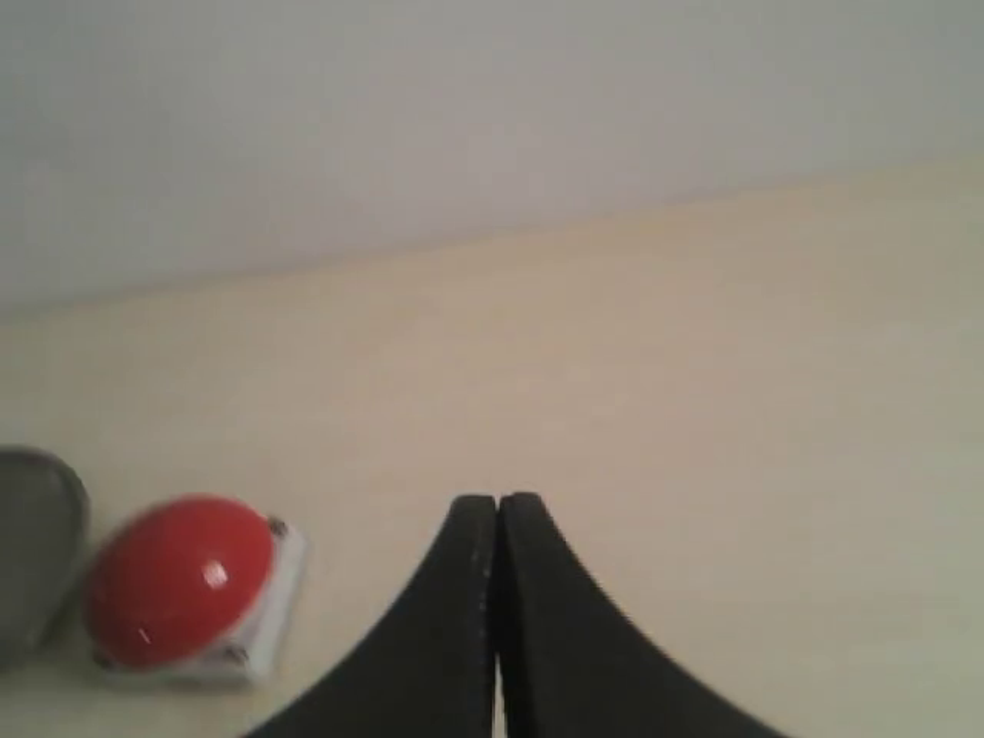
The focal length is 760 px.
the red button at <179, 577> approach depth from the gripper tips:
19cm
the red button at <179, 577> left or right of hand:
Left
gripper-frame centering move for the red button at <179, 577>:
14cm left; 15cm down
